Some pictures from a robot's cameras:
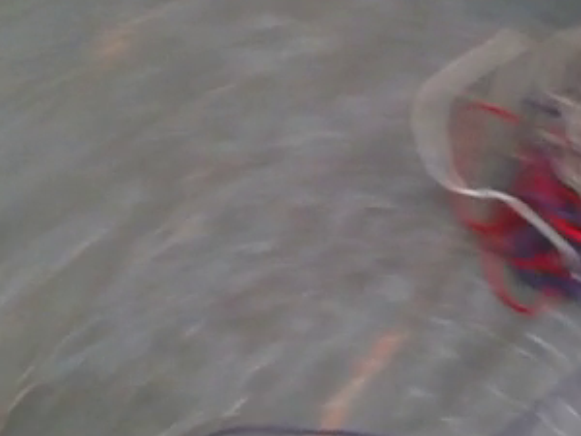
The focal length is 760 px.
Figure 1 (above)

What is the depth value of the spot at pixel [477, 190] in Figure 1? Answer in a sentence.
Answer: The image puts the spot at pixel [477, 190] in Figure 1 at a depth of 30.5 cm.
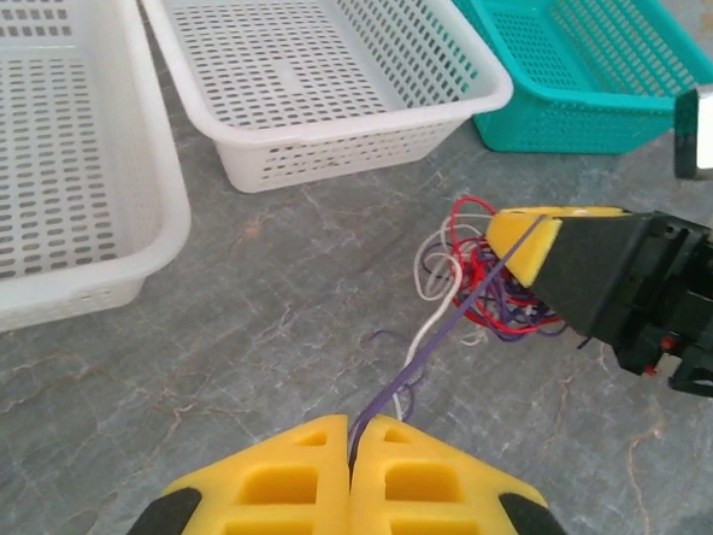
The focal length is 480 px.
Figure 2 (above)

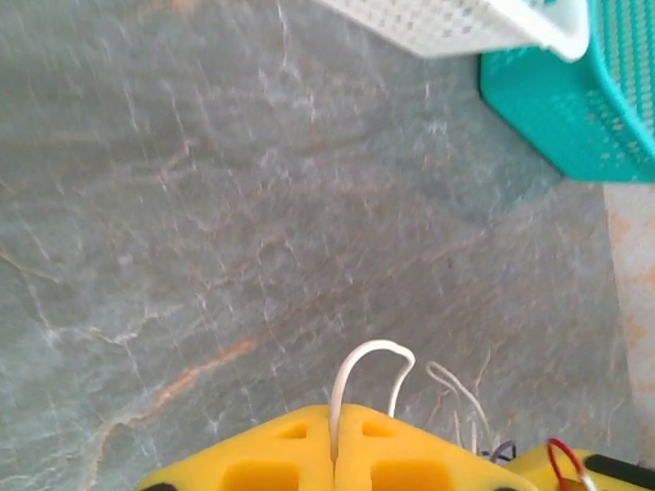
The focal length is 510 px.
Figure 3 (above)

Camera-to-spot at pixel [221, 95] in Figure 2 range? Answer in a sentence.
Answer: The camera's distance to the spot at pixel [221, 95] in Figure 2 comes out to 44.1 cm.
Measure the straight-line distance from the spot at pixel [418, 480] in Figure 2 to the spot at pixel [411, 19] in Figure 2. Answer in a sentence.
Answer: The spot at pixel [418, 480] in Figure 2 and the spot at pixel [411, 19] in Figure 2 are 47.8 cm apart.
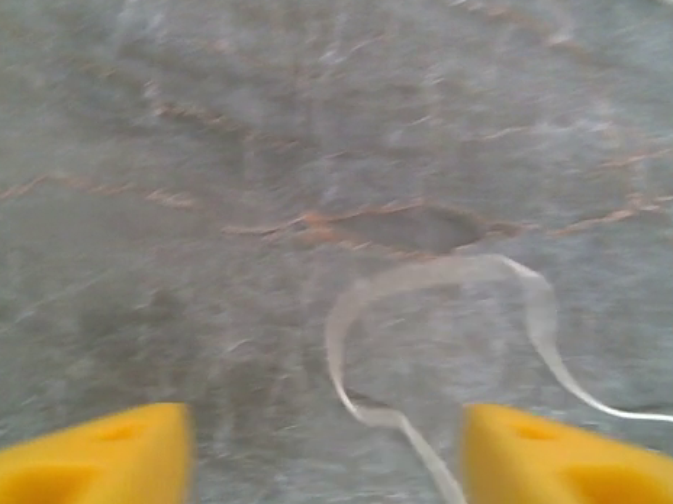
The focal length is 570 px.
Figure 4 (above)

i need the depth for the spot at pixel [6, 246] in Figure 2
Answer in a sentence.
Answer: The spot at pixel [6, 246] in Figure 2 appears at a camera distance of 31.8 cm.
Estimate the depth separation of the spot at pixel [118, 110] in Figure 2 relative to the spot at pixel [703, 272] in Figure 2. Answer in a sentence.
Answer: The spot at pixel [118, 110] in Figure 2 is farther from the camera than the spot at pixel [703, 272] in Figure 2 by 15.2 cm.
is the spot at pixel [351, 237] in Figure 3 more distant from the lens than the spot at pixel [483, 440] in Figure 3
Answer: No
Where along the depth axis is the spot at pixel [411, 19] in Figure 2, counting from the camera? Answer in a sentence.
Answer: From where the picture was taken, the spot at pixel [411, 19] in Figure 2 is about 46.1 cm away.
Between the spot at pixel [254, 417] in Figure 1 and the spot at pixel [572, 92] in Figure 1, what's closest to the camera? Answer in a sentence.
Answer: From the camera's viewpoint, the closer of the spot at pixel [254, 417] in Figure 1 and the spot at pixel [572, 92] in Figure 1 is the spot at pixel [254, 417] in Figure 1.
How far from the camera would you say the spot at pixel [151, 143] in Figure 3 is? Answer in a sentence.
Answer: From where the picture was taken, the spot at pixel [151, 143] in Figure 3 is about 21.9 cm away.
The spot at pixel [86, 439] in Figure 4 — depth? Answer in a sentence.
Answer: The estimated depth of the spot at pixel [86, 439] in Figure 4 from the camera is 7.7 cm.
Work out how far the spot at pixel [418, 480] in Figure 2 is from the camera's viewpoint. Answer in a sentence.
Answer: The z-distance from the camera to the spot at pixel [418, 480] in Figure 2 is 7.3 cm.
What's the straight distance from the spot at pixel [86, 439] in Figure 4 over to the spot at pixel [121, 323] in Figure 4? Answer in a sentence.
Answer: The direct distance between the spot at pixel [86, 439] in Figure 4 and the spot at pixel [121, 323] in Figure 4 works out to 7.7 cm.
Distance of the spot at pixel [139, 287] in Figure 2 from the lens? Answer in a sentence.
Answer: The camera's distance to the spot at pixel [139, 287] in Figure 2 comes out to 30.7 cm.
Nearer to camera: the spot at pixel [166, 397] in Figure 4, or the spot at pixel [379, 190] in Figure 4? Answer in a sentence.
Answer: Checking the spot at pixel [166, 397] in Figure 4 against the spot at pixel [379, 190] in Figure 4, the one with less depth is the spot at pixel [166, 397] in Figure 4.
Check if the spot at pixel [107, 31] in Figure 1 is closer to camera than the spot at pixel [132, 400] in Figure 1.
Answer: No
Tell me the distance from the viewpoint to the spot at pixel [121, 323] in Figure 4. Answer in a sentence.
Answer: Looking through the camera, the spot at pixel [121, 323] in Figure 4 is about 15.0 cm away.
